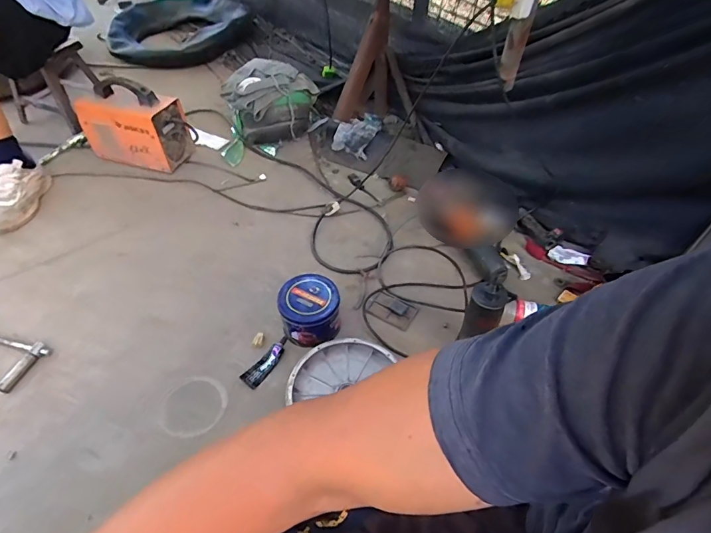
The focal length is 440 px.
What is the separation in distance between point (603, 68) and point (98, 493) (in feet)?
3.632

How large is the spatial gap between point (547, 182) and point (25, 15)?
127.4cm

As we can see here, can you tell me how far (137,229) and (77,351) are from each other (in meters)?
0.358

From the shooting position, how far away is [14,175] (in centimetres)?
109.8

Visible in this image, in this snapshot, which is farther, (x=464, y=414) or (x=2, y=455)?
(x=2, y=455)

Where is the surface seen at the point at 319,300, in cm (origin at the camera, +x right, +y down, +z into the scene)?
(-6.9, 6.7, 85.7)

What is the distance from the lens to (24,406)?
80.3 centimetres

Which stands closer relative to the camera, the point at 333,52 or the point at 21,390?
the point at 21,390

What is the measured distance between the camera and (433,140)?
1179mm

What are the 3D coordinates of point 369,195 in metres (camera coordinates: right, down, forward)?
(0.037, -0.185, 1.151)

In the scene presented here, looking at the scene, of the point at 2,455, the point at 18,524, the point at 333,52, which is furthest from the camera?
the point at 333,52

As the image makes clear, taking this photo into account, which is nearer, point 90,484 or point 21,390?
point 90,484

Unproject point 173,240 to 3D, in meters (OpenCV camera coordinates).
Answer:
(-0.450, -0.065, 1.088)

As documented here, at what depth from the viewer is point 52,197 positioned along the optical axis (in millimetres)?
1185

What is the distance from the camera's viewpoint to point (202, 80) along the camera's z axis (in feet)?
5.205

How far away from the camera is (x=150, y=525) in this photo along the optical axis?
0.993ft

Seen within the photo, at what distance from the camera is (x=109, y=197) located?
3.917ft

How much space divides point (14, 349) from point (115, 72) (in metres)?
1.163

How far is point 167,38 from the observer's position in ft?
5.515

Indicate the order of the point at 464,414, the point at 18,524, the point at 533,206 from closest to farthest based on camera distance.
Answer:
1. the point at 464,414
2. the point at 18,524
3. the point at 533,206

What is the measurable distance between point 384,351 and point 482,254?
31.0 centimetres

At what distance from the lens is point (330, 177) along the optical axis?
48.26 inches

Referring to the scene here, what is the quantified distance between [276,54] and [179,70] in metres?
0.395
